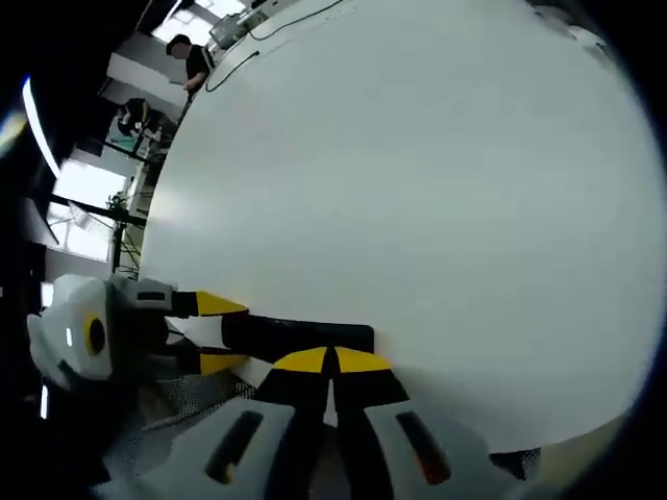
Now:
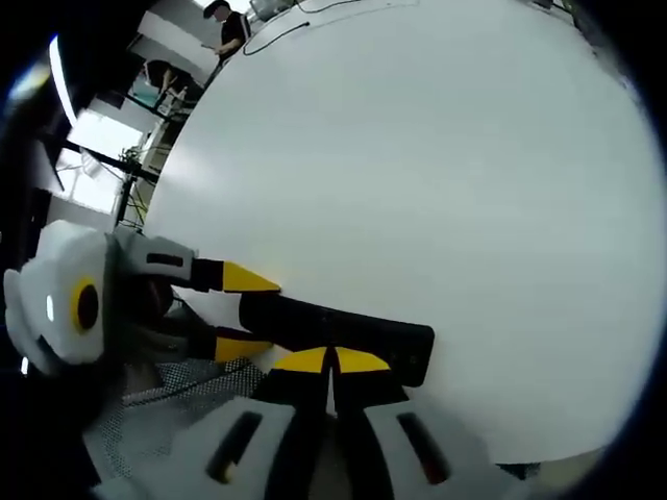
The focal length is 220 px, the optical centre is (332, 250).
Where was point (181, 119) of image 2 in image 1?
[160, 159]
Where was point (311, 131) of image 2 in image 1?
[266, 158]
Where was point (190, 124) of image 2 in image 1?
[168, 164]
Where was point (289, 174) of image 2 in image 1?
[252, 201]
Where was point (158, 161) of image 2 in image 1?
[144, 204]
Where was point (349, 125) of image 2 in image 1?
[296, 146]
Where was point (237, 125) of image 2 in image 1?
[207, 161]
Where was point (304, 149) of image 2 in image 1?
[262, 176]
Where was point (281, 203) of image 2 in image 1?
[249, 228]
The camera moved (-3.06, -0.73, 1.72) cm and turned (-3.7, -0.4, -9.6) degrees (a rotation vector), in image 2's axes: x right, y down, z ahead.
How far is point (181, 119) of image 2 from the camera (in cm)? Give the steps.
Same point in image 1: (160, 159)
Lens distortion: too large to triangulate
Depth ≈ 154.5 cm
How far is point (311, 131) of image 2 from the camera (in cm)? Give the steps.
Same point in image 1: (266, 158)
Lens distortion: too large to triangulate
Depth ≈ 19.4 cm
